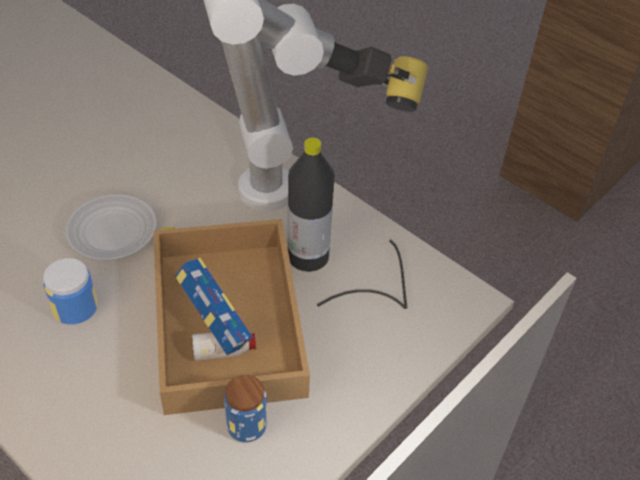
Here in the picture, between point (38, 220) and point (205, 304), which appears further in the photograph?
point (38, 220)

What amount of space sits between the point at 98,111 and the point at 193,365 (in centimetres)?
78.9

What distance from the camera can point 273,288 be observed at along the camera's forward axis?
1.677 m

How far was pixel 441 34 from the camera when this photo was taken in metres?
3.825

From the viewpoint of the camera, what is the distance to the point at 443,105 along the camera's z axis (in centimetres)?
347.8

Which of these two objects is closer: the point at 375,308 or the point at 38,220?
the point at 375,308

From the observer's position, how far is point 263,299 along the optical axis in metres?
1.658

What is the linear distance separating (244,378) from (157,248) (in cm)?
37.7

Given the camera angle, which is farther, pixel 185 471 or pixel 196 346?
pixel 196 346

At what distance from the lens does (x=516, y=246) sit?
9.709 ft

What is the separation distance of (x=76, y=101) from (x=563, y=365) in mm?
1654

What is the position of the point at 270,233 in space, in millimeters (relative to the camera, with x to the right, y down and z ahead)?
(-102, -13, 1720)

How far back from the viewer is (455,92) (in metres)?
3.540

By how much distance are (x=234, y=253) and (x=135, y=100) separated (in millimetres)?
569

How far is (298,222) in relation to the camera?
1.613 metres

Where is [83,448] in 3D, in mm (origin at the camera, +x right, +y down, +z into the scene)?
(-406, 358, 1431)

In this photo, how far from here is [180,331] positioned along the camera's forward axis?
1598 millimetres
